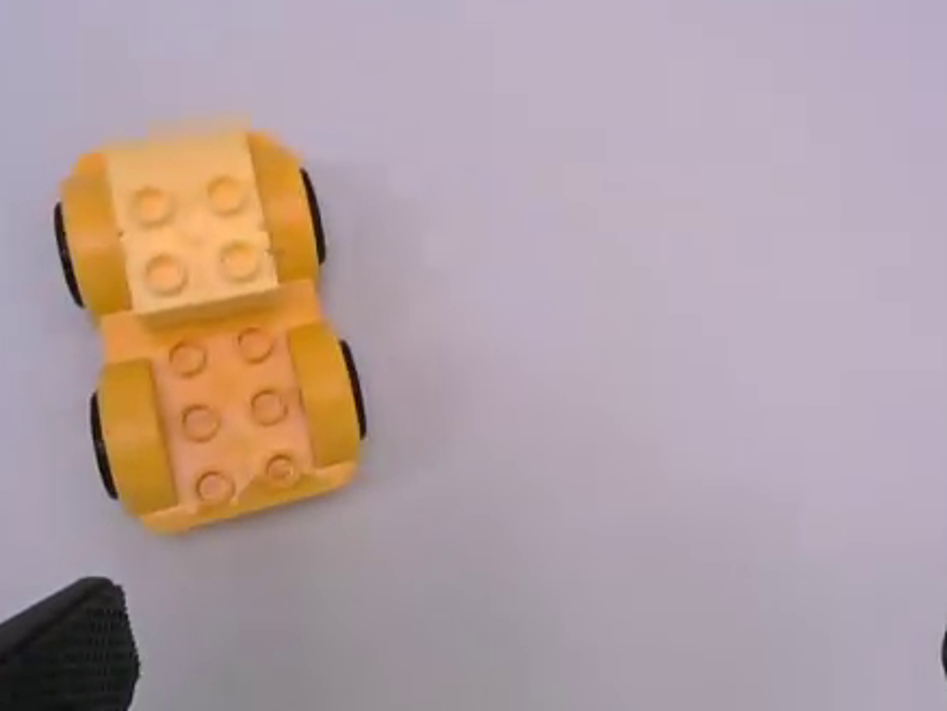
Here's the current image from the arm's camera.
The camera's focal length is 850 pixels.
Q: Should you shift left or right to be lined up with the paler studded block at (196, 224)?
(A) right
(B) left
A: (B)
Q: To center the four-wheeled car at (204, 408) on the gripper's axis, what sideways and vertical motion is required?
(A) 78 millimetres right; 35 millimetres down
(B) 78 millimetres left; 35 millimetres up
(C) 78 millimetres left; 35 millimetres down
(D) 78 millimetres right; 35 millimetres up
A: (C)
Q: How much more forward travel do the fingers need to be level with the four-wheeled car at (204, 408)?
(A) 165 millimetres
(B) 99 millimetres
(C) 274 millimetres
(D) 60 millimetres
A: (B)
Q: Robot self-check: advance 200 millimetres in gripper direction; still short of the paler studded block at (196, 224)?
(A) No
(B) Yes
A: (A)
